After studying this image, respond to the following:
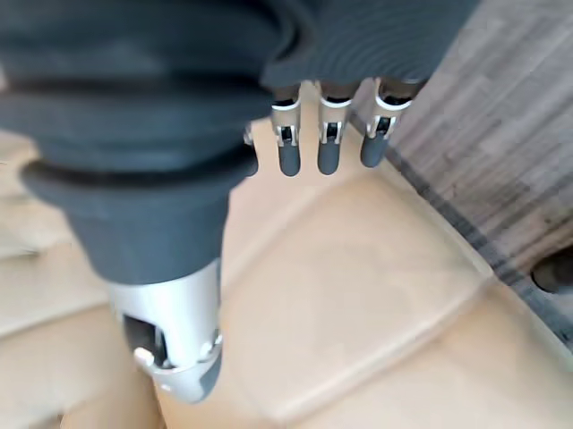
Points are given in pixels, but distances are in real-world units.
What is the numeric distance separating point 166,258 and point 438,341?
28.5cm

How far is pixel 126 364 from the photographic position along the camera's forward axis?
577 mm

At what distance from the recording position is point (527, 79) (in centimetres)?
50.3

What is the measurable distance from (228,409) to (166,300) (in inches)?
16.52

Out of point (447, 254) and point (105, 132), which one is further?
point (447, 254)

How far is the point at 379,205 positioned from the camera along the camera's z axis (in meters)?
0.337

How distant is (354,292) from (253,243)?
15.0 cm

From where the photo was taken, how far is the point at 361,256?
31.0cm

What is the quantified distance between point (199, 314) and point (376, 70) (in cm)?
8.0

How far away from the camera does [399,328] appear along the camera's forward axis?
278 mm

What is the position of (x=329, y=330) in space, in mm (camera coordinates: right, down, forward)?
(62, 114, 315)

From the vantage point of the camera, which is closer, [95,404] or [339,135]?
[339,135]

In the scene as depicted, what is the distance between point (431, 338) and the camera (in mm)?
266

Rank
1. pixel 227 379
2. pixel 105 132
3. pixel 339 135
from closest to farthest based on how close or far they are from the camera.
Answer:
pixel 105 132, pixel 339 135, pixel 227 379

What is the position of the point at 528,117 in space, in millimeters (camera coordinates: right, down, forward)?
(451, -196, 503)

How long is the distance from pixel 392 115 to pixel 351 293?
0.683 feet

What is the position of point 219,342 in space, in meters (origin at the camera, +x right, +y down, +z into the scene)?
(-0.020, 0.042, 0.104)

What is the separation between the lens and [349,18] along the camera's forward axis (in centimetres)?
5.3

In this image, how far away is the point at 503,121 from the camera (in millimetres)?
526

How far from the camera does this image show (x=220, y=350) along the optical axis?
0.351 ft

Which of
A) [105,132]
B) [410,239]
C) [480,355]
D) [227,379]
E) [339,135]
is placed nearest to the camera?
[105,132]

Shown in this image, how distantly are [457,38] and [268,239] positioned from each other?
1.910ft

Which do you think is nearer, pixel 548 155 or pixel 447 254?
pixel 447 254
